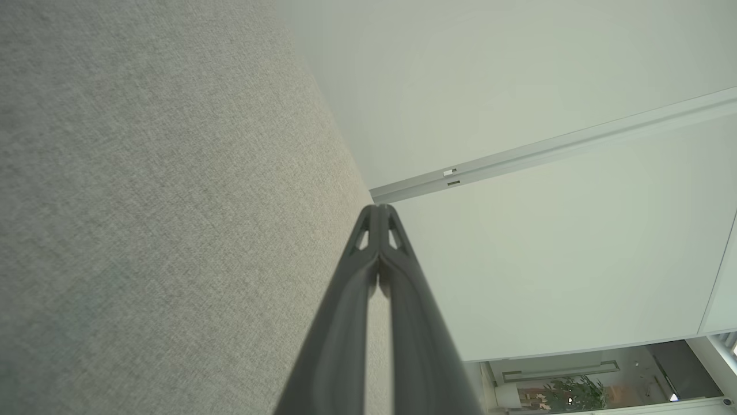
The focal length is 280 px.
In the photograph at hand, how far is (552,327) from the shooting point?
0.988 metres

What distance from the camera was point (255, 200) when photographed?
0.203 meters

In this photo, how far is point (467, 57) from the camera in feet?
1.858

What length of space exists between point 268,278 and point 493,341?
1225mm

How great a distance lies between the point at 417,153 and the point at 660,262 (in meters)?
0.759

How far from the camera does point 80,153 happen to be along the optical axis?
0.377 ft

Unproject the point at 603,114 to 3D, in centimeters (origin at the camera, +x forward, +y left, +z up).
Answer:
(57.4, -49.2, 17.8)

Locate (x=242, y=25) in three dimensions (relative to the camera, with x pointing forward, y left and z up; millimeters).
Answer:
(245, 113, 155)

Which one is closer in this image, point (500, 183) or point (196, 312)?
point (196, 312)

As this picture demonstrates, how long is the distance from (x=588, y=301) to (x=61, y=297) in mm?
1171

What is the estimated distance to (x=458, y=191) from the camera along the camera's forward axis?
784mm

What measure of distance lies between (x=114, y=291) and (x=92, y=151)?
0.206ft

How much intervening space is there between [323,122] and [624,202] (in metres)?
0.786

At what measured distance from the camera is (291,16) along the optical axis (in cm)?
59.8

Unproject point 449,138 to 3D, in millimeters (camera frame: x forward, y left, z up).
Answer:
(681, -195, 149)

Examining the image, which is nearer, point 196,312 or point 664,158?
point 196,312

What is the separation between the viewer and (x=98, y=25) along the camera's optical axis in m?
0.132

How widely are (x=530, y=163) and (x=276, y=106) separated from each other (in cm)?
63.1

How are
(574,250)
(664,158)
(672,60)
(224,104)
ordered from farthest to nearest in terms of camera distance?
(574,250) → (664,158) → (672,60) → (224,104)

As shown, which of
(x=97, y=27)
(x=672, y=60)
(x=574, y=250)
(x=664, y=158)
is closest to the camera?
(x=97, y=27)

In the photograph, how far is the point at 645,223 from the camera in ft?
2.317

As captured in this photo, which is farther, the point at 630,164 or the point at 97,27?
the point at 630,164

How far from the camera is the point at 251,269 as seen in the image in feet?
0.602
